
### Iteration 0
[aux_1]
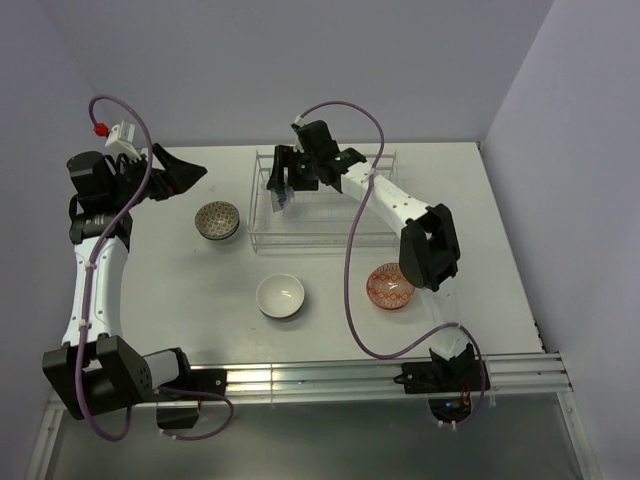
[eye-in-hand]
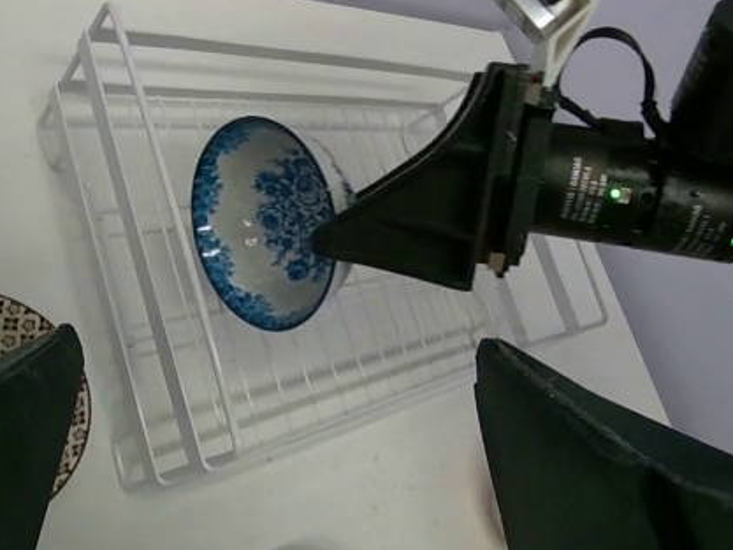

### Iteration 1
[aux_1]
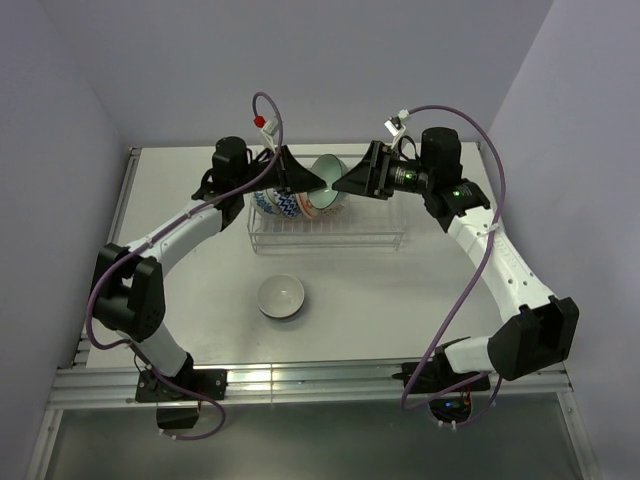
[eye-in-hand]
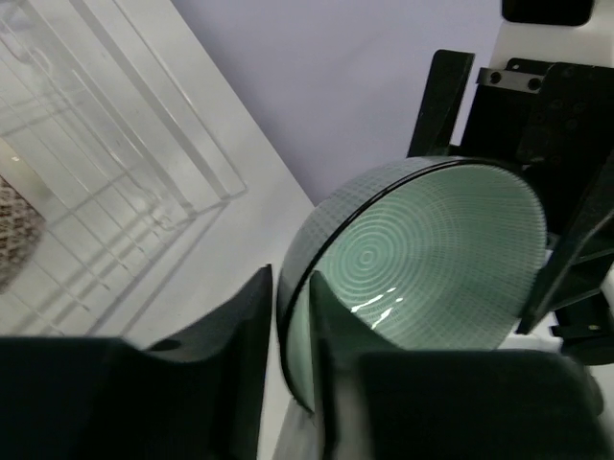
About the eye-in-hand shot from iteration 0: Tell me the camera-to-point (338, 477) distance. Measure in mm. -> Roughly 530 millimeters.
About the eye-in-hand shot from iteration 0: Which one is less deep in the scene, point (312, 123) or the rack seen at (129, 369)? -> The rack seen at (129, 369).
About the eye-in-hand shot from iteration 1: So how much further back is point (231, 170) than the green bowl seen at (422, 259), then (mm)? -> Roughly 421 millimeters.
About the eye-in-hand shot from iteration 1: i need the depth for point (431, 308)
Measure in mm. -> Roughly 176 millimeters.
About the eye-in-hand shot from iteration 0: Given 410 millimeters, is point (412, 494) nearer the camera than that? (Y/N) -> N.
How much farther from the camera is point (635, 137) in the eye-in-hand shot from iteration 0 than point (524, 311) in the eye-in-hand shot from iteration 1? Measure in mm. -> 189 millimeters.
